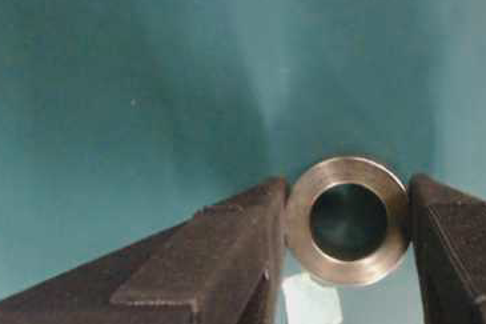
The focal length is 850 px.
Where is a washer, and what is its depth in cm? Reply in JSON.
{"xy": [348, 220], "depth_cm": 17.6}
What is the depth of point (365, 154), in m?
0.17
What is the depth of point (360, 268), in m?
0.17
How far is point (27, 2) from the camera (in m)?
0.16
